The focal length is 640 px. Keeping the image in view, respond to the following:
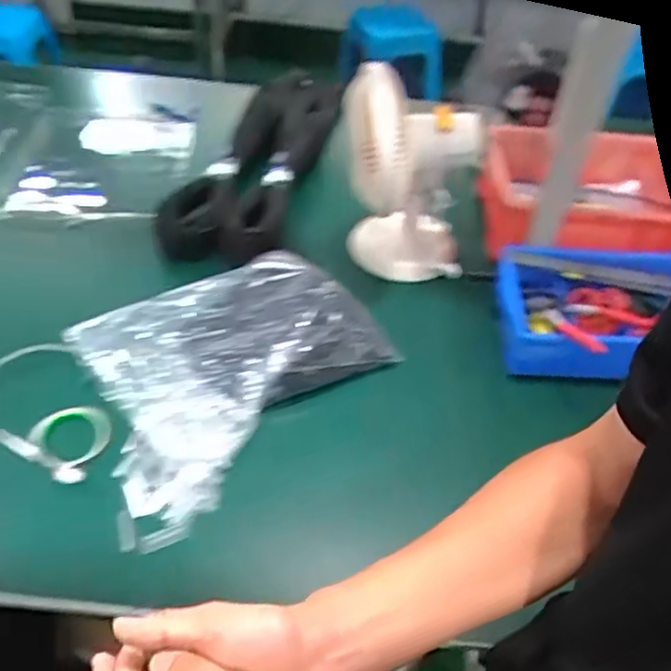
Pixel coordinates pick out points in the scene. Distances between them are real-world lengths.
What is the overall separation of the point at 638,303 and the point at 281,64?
2039 mm

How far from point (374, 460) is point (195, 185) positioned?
543mm

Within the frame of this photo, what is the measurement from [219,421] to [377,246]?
0.424 m

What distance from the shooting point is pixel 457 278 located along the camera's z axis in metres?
1.050

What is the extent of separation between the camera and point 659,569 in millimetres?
333

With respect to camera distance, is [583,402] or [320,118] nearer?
[583,402]

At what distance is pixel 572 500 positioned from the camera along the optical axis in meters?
0.453

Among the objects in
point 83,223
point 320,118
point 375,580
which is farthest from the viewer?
point 320,118

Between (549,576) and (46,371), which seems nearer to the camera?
(549,576)

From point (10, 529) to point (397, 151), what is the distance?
66.6 centimetres

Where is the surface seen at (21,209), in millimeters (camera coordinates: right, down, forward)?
(-575, -231, 1180)

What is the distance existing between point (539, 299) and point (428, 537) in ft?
1.865

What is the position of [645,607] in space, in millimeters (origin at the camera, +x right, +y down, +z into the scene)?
(161, 142, 335)

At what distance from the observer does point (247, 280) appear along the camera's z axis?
0.899 metres

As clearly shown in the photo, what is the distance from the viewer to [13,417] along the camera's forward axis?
844 millimetres

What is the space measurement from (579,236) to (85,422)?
766 millimetres

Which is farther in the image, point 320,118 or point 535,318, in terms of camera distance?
point 320,118

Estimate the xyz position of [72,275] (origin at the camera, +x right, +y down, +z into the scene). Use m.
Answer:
(-0.466, -0.106, 1.142)

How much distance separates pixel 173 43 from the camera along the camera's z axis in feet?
8.048

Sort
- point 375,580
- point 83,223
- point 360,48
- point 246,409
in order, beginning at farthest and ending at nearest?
point 360,48 → point 83,223 → point 246,409 → point 375,580

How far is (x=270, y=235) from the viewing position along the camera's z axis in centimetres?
110.3

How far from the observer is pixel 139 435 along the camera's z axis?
31.15 inches

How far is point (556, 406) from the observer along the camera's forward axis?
0.937 metres
